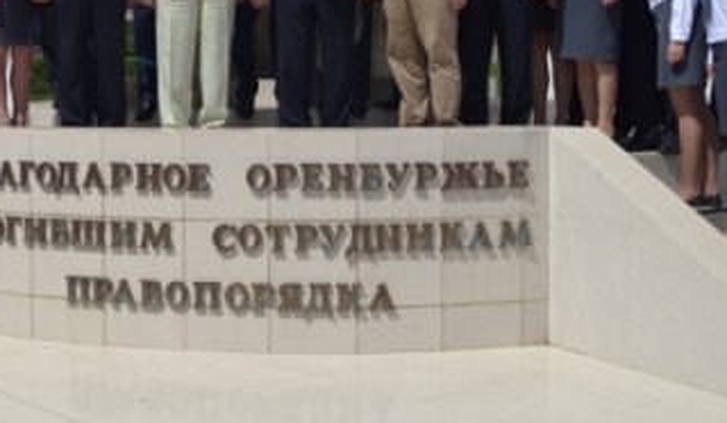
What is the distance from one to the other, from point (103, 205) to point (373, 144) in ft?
4.53

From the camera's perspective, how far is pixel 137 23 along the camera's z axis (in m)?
8.02

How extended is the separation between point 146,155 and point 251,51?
1.69m

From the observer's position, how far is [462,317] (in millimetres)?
6647

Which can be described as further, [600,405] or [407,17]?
[407,17]

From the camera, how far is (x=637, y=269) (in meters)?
6.31

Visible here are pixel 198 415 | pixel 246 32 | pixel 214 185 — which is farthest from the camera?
pixel 246 32

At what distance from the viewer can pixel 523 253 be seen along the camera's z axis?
265 inches

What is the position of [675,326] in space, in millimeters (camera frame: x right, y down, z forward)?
(1352, 494, 6163)

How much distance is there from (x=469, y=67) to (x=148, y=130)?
73.5 inches

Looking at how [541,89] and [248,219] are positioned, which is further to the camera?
[541,89]

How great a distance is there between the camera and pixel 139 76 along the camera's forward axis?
26.6 ft

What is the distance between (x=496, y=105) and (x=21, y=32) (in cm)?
340

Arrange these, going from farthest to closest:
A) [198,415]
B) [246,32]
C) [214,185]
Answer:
[246,32] → [214,185] → [198,415]

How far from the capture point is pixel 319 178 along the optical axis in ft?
21.2

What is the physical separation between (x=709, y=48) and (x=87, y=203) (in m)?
3.23

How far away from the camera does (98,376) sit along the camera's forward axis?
20.0 feet

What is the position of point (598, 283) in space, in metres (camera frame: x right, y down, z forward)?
(1.09, 0.33, 6.54)

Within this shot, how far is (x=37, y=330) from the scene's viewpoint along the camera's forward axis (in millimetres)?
6810

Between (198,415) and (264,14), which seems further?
(264,14)

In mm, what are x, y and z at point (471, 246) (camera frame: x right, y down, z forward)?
(511, 165, 6625)

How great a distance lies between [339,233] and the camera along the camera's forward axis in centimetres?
650

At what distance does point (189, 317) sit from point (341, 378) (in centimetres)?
89
